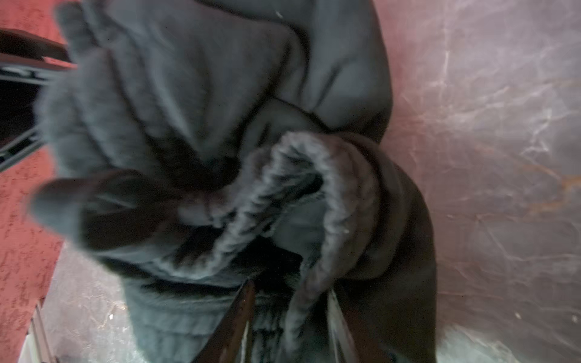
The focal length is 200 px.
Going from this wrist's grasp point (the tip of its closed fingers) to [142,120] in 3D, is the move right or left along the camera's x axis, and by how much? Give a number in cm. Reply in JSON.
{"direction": "left", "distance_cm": 5.3}

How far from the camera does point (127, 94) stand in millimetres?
75

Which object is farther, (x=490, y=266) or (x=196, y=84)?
(x=490, y=266)

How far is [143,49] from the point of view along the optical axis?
0.243 ft

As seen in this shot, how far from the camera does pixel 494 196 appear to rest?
0.112 metres

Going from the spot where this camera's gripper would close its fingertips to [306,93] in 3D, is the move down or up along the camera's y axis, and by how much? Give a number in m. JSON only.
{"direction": "up", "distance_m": 0.085}

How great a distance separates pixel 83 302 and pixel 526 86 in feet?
2.012

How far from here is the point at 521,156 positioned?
110mm

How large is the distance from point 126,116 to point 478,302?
183 millimetres

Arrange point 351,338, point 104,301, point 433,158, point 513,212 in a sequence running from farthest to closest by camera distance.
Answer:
point 104,301 → point 433,158 → point 513,212 → point 351,338

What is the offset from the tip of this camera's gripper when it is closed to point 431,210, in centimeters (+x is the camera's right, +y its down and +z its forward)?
(9.0, -3.0, 3.2)

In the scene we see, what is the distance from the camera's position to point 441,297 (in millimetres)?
115

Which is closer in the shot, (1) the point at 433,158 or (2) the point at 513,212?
(2) the point at 513,212

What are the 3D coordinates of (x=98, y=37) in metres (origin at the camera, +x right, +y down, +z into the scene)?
(-0.084, -0.058, 0.091)

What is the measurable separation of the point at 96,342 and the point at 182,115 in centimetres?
43.1

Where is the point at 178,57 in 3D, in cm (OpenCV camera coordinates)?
(-3.8, -3.9, 7.2)

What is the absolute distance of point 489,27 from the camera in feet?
0.422

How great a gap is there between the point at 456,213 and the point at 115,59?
0.180 m

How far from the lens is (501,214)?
109 millimetres

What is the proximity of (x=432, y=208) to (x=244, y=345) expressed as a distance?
0.405 feet

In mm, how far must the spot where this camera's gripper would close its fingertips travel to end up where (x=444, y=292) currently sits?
93

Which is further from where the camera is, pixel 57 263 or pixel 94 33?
pixel 57 263

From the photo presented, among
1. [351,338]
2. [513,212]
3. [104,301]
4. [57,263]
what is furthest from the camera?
[57,263]

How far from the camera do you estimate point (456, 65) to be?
0.440ft

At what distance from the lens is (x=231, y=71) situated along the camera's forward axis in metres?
0.078

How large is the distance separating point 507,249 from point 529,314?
2.8 centimetres

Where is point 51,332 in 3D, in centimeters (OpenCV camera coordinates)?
(-48.1, 30.0, 41.6)
